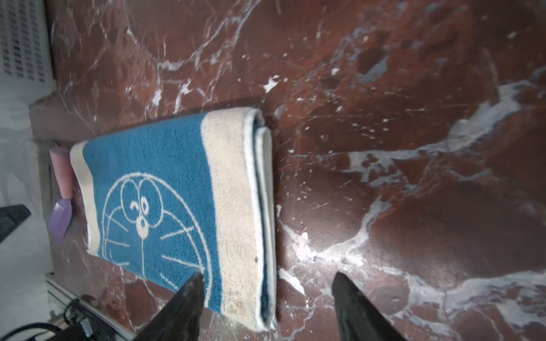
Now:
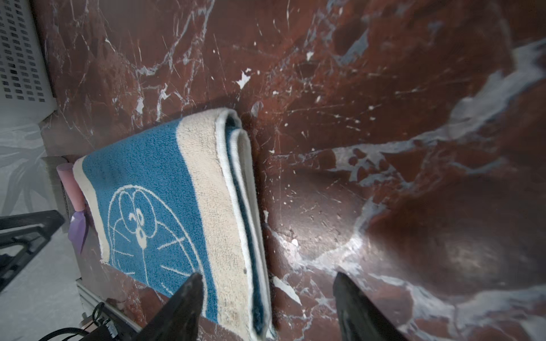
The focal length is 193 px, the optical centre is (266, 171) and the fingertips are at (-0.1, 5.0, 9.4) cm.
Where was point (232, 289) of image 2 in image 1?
[239, 278]
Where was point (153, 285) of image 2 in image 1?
[149, 276]
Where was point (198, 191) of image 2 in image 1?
[215, 182]
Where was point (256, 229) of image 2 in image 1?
[270, 220]
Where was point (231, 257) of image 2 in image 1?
[242, 247]
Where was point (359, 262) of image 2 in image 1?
[364, 255]
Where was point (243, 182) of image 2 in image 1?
[264, 175]
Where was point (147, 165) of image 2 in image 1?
[163, 154]
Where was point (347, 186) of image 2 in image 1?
[359, 186]
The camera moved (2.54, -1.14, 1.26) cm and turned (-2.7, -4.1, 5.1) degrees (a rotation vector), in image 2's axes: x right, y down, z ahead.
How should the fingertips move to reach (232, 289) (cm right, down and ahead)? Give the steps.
In image 1: (239, 278)
Lens distortion: small
Corrected for the turn = (239, 278) rotated by (2.7, 4.1, -5.1) degrees = (262, 267)
Shift in x = 262 - 232 = 30 px
Pixels from centre = 262 - 266 = -4 px
Depth = (focal length * move right - pixels from centre * move ahead) / shift = (193 * 2.54 - (-4) * 1.26) / 30 = (490.22 - (-5.04)) / 30 = 495.26 / 30 = 16.5 cm
Right of the camera: about -2.9 cm
Down from the camera: about 9.5 cm
Offset = (right, down, depth) - fingertips = (-2.9, 9.5, 16.5) - (-0.1, 5.0, 9.4) = (-2.8, 4.5, 7.1) cm
Would the fingertips close on that exact spot? no
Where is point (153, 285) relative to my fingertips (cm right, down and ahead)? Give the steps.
In image 1: (149, 276)
Lens distortion: small
Corrected for the turn = (149, 276) rotated by (2.7, 4.1, -5.1) degrees = (178, 270)
Shift in x = 178 - 153 = 25 px
Pixels from centre = 178 - 266 = -88 px
Depth = (focal length * move right - pixels from centre * move ahead) / shift = (193 * 2.54 - (-88) * 1.26) / 25 = (490.22 - (-110.88)) / 25 = 601.1 / 25 = 24.0 cm
Right of the camera: about -14.1 cm
Down from the camera: about 13.3 cm
Offset = (right, down, depth) - fingertips = (-14.1, 13.3, 24.0) - (-0.1, 5.0, 9.4) = (-14.0, 8.3, 14.6) cm
Would the fingertips close on that exact spot? no
